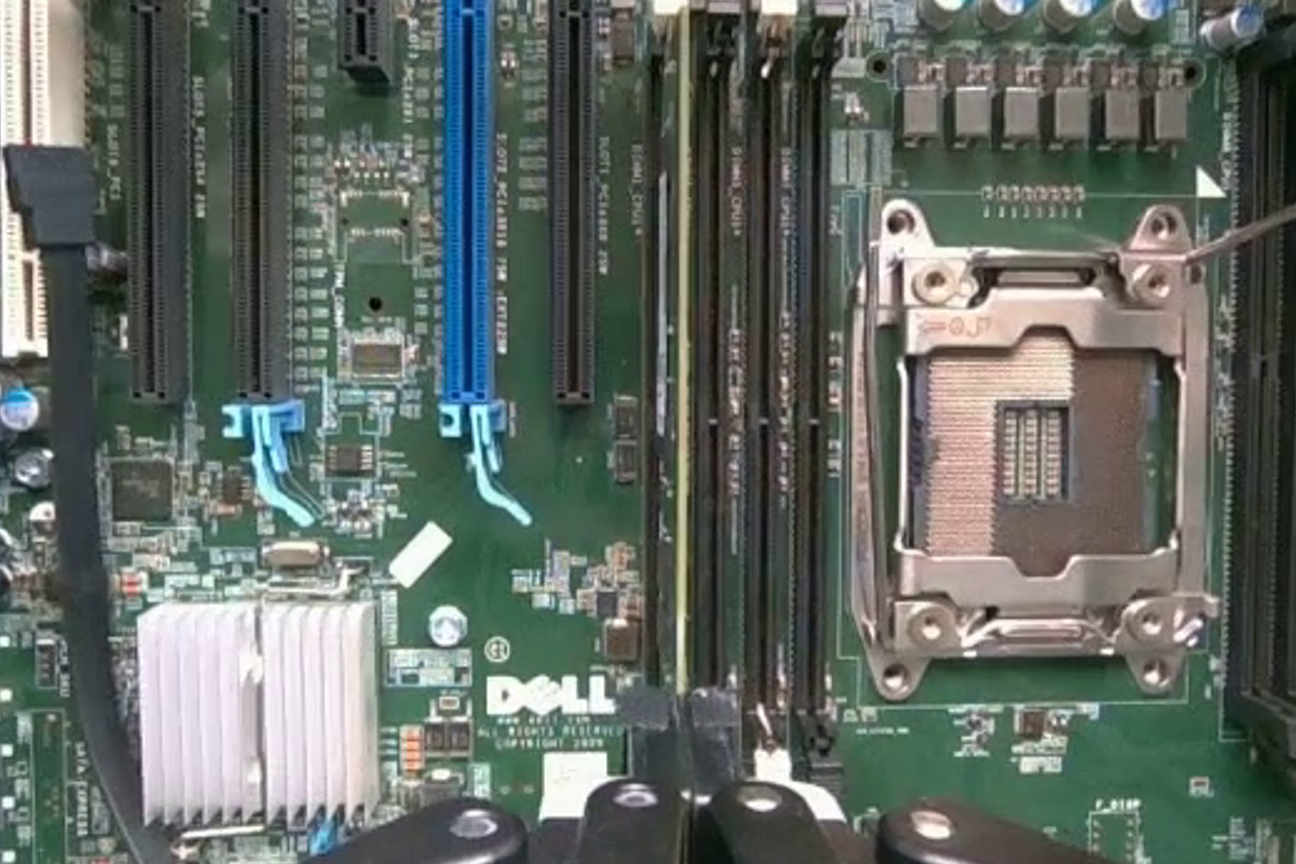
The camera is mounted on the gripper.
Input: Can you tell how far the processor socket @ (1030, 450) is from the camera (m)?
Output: 0.203 m
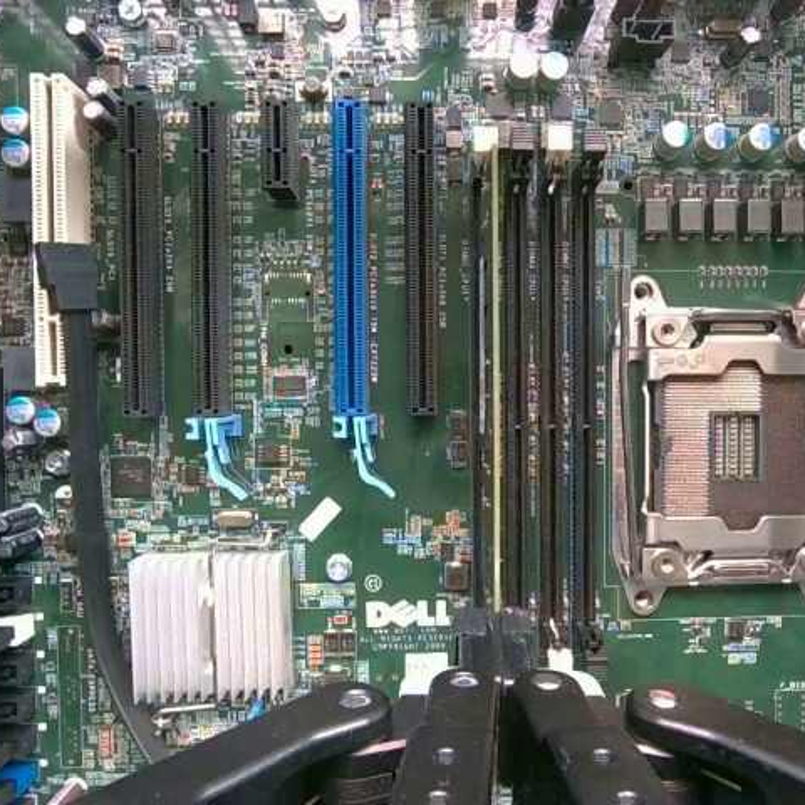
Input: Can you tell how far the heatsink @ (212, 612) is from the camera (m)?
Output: 0.190 m
